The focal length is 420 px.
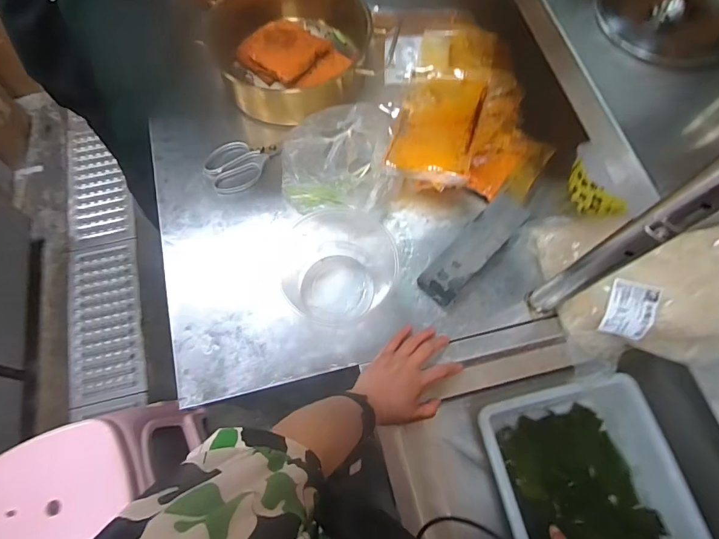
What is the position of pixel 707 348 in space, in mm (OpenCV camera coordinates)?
(487, 112, 623)

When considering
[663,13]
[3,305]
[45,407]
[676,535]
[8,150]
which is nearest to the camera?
[663,13]

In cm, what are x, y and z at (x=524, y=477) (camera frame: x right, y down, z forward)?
(28.5, 36.1, 75.0)

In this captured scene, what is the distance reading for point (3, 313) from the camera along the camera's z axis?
50.25 inches

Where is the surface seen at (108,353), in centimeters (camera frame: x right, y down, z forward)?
(-92.9, 30.9, 150.3)

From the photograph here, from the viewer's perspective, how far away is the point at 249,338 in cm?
64.8

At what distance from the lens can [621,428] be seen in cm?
78.9

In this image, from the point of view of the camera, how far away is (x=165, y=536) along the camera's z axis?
195mm

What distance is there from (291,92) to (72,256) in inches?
53.37

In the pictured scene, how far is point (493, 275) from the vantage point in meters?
0.702

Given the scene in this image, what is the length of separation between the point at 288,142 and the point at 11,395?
4.156 ft

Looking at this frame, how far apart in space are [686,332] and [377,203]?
0.493m

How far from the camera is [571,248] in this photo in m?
0.660

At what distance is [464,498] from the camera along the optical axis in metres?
0.779

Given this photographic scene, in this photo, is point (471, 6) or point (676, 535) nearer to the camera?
point (676, 535)

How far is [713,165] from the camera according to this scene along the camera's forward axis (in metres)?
0.360

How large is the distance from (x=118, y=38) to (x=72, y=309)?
1.229 meters

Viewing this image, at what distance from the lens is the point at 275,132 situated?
0.871 m

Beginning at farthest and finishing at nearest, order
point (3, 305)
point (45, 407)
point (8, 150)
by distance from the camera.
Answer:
point (8, 150) → point (45, 407) → point (3, 305)

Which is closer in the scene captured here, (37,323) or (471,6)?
(471,6)

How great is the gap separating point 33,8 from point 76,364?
1268 mm

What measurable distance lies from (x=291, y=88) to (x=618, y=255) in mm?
618
